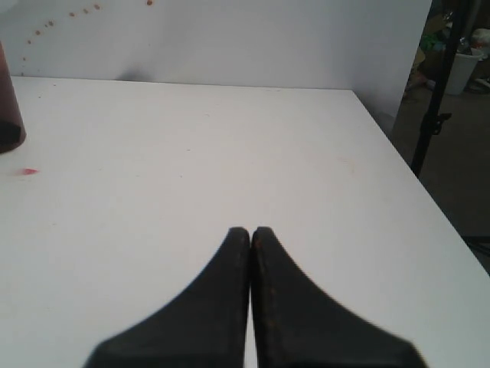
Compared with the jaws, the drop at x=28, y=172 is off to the left.
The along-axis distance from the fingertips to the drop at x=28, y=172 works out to 31.0 cm.
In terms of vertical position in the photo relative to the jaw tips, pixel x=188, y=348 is further down.
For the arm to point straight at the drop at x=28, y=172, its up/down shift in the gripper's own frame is 8.3 cm down.
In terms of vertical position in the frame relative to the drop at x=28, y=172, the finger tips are further down.
